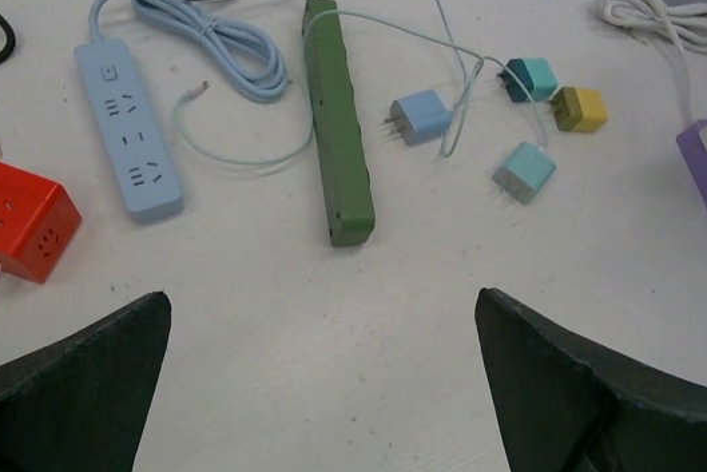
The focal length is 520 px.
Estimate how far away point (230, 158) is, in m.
0.455
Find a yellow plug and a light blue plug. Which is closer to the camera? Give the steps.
Yellow plug: at (578, 107), depth ~ 53.0 cm
Light blue plug: at (527, 170), depth ~ 47.9 cm
Depths: 47.9 < 53.0
Closer to the camera: light blue plug
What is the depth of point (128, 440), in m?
0.118
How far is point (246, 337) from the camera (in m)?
0.391
